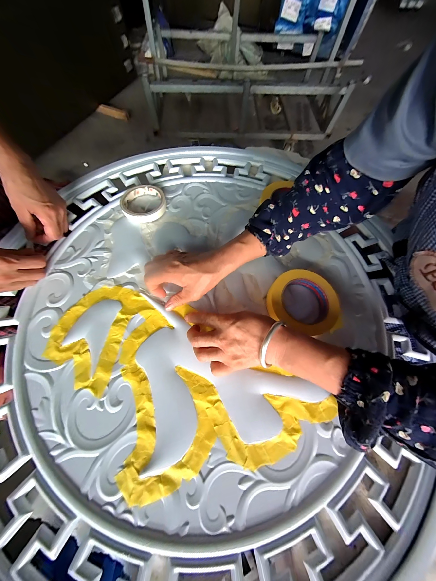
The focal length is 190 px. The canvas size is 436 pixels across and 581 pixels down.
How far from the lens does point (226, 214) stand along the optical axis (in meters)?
0.411

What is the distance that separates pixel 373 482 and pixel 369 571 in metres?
0.084

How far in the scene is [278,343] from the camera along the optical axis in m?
0.246

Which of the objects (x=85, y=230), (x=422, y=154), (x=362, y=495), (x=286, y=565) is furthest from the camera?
(x=85, y=230)

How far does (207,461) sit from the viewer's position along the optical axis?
0.817 ft

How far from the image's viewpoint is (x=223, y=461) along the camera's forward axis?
0.818 feet

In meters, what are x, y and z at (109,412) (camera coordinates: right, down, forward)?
(-0.155, 0.174, 0.266)

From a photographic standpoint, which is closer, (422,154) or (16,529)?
(422,154)

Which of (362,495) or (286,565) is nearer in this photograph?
(286,565)

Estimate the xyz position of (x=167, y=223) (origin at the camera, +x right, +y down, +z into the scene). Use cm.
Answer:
(-10.8, -14.3, 39.7)

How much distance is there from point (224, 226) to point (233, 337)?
244 millimetres

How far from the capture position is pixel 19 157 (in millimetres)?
310

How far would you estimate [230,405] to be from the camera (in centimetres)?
27.1

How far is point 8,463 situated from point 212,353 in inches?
11.89

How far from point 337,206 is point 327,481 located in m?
0.378

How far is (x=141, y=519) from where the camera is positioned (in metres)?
0.226

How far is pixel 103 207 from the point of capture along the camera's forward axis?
41.0 cm

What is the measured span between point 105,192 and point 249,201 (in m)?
0.328

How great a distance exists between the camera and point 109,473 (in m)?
0.243

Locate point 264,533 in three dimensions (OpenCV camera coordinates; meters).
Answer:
(0.056, 0.291, 0.224)

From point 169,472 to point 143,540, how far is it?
67mm

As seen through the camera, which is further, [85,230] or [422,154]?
[85,230]

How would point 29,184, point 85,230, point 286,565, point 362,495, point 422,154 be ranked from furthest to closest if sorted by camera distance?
point 85,230, point 29,184, point 362,495, point 286,565, point 422,154
